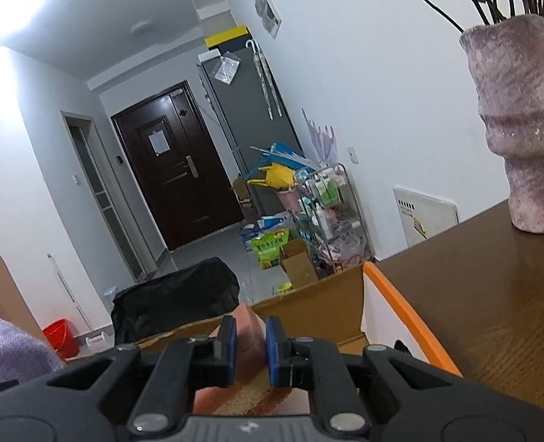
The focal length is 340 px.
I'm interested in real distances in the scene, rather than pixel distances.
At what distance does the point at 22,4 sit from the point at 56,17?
0.469m

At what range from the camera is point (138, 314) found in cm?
106.5

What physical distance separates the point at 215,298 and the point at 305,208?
1.195 m

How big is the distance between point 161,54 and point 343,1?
3.532m

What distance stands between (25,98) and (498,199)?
3.088m

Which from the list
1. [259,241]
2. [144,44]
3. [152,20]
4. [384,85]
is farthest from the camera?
[144,44]

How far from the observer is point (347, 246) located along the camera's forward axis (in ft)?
6.127

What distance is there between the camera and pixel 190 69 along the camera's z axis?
13.045 feet

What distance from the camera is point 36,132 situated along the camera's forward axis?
2.157 m

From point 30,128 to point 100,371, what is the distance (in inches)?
111.92

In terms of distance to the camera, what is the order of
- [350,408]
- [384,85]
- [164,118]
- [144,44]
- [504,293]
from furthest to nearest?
1. [164,118]
2. [144,44]
3. [384,85]
4. [504,293]
5. [350,408]

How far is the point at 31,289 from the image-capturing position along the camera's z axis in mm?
2206

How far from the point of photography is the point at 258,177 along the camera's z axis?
103.17 inches

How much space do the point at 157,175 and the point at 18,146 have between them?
2.276 metres

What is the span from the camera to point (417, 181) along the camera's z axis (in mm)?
1058

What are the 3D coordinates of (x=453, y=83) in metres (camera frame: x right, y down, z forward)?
(0.430, -0.329, 0.660)

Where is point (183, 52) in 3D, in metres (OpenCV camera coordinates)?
(-1.121, -2.224, 3.889)

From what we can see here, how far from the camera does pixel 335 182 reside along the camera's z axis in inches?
67.54

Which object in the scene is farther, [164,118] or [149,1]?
[164,118]

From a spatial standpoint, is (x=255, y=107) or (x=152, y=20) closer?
(x=255, y=107)

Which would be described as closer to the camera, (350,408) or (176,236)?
(350,408)

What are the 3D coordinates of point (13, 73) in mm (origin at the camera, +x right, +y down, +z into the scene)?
(-2079, -1275, 1940)

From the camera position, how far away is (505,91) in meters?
0.262
